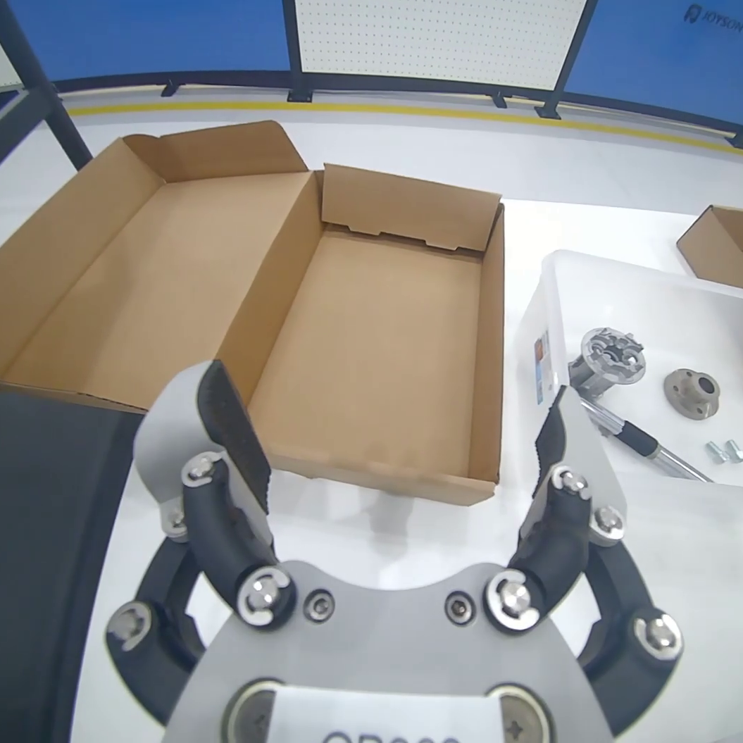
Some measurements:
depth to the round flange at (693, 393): 320 mm
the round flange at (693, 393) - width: 54 mm
